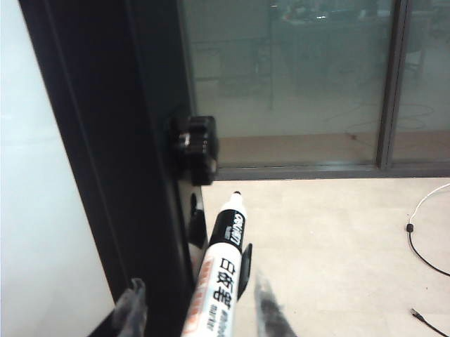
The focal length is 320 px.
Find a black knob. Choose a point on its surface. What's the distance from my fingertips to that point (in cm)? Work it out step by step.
Where the fingertips would meet: pixel (199, 291), depth ≈ 9.6 cm
Black knob: pixel (197, 140), depth ≈ 9.5 cm
Ahead = object depth - fingertip depth = 9.5 - 9.6 = -0.1 cm
Right of the fingertips ≈ 0.0 cm
Down from the fingertips ≈ -4.5 cm
Distance = √(ahead² + right² + down²) = √((-0.1)² + 0.0² + (-4.5)²) = 4.5 cm
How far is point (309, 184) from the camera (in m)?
1.800
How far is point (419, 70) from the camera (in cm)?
154.3
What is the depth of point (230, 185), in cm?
183.2
